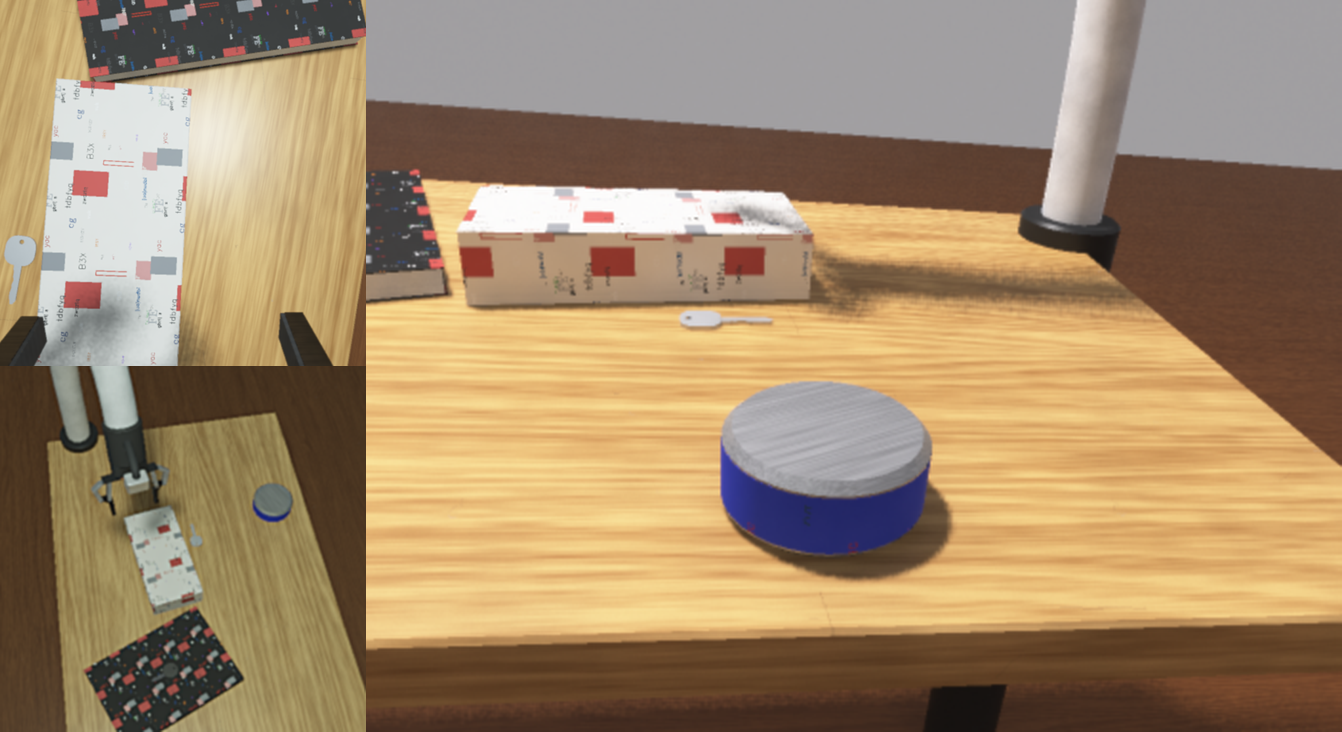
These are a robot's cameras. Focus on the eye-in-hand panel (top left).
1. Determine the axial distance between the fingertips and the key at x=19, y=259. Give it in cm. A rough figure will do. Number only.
17
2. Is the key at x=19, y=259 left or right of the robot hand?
left
